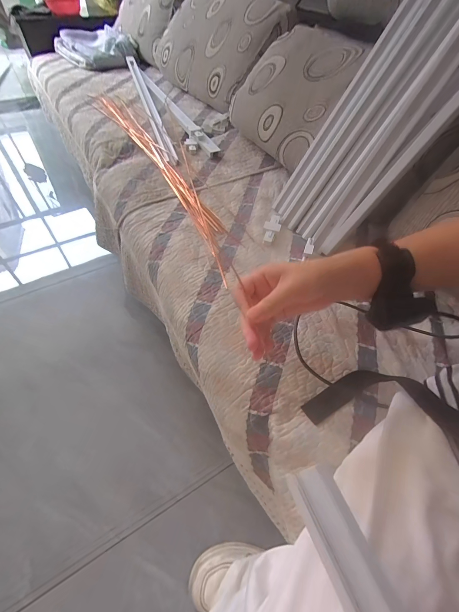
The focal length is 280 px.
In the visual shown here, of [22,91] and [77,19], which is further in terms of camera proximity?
[22,91]

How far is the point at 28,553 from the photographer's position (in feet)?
1.792

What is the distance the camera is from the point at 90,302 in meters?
0.928

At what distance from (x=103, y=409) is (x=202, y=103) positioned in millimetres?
997

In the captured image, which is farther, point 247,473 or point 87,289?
point 87,289

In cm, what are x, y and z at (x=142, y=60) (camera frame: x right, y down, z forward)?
(-36.1, -101.8, 115.7)

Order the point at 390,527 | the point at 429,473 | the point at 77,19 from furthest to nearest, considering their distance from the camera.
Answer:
the point at 77,19
the point at 429,473
the point at 390,527

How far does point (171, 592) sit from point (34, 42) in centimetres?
197.7

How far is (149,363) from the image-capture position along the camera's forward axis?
0.778 m

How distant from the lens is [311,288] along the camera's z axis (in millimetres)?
297

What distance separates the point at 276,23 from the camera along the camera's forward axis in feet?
2.423

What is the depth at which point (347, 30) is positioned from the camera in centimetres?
72.4

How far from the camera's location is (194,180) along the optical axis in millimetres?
679

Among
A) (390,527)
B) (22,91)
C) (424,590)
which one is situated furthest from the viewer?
(22,91)

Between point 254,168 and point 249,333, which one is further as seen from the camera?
point 254,168

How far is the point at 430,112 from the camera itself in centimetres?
44.5

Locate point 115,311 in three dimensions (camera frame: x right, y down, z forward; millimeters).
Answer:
(-370, 19, 910)

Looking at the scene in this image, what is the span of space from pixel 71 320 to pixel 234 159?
68.9 centimetres

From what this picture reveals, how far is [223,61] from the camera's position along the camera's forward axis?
2.729 ft

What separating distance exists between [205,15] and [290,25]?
30.6 cm

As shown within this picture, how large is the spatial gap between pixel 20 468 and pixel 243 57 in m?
1.210

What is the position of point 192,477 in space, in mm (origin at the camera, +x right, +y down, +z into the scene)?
(-85, 393, 640)

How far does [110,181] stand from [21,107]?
80.14 inches
